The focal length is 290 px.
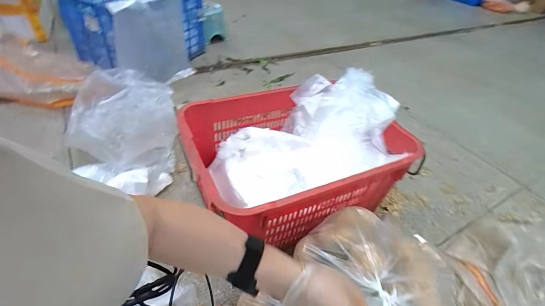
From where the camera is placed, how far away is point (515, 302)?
2.452 feet

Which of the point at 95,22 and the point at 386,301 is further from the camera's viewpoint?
the point at 95,22

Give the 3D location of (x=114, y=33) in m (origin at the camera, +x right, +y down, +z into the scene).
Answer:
(-0.793, -0.598, 1.447)

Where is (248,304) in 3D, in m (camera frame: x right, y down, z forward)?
(-0.051, 0.327, 0.624)

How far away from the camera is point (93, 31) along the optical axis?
4.712 ft

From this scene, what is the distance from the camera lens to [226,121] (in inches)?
37.08

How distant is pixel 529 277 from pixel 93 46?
77.50 inches

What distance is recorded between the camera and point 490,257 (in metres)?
0.834

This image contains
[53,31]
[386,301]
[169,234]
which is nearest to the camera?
[169,234]

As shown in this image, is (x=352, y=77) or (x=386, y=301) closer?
(x=386, y=301)

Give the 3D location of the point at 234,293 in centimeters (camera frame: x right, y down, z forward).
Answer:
(-9.7, 35.7, 73.4)

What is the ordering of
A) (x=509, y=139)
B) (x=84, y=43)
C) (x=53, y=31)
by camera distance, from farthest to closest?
1. (x=53, y=31)
2. (x=84, y=43)
3. (x=509, y=139)

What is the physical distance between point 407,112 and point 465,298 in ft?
2.996

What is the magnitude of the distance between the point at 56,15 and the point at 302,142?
2264 millimetres

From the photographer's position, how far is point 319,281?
354 millimetres

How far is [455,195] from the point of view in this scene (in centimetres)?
107.2

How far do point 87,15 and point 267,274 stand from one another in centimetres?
160.3

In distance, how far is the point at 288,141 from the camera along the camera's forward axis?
0.940m

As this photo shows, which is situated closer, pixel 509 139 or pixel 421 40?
pixel 509 139

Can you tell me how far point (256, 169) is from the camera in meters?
0.907

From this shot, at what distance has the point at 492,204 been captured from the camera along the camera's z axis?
3.468 feet

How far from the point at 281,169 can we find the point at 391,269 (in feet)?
1.446

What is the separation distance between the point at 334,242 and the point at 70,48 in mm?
2369
